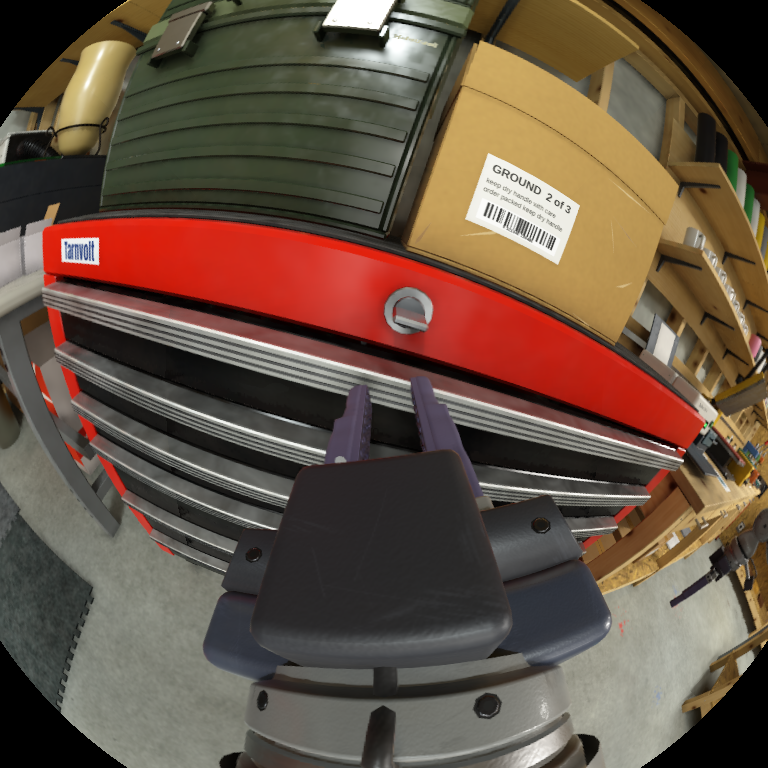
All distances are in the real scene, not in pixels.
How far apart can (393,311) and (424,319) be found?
0.020 m

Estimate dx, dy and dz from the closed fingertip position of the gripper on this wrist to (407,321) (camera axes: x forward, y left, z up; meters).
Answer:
(-0.010, -0.010, 0.042)

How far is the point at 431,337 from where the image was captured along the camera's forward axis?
0.639ft

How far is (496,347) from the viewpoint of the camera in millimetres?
196

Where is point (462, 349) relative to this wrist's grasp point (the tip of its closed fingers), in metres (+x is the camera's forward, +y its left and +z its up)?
(0.030, -0.054, 0.031)

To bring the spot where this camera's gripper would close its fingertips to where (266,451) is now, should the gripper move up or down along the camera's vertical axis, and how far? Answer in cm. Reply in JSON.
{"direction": "down", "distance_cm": 5.4}

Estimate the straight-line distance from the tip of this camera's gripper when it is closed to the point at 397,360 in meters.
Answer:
0.046

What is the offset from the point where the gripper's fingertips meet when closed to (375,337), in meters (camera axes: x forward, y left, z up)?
(0.028, 0.010, 0.039)

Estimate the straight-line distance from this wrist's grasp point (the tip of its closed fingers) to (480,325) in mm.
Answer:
83

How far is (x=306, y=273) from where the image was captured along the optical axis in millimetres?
173

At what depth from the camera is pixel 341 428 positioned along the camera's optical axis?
12.3 cm

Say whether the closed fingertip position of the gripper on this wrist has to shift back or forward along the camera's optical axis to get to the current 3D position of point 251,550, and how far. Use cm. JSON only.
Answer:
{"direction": "back", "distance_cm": 11.4}

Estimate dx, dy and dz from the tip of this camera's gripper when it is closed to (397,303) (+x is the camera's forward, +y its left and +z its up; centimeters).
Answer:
(0.6, -0.5, 5.8)

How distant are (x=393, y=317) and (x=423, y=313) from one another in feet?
0.095

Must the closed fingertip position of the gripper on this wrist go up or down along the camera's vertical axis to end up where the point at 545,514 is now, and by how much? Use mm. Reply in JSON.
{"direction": "down", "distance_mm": 24}

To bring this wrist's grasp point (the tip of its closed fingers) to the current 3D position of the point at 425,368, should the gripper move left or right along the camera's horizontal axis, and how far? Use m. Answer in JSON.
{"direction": "right", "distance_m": 0.028}

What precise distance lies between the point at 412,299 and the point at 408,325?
25 millimetres

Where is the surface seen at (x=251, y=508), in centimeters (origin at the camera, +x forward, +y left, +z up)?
(32.2, 17.9, -16.9)

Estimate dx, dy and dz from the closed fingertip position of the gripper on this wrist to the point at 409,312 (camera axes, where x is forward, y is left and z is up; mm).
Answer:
(3, -12, 51)

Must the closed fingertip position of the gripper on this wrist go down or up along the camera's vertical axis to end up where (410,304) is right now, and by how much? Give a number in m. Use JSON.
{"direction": "up", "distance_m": 0.057}
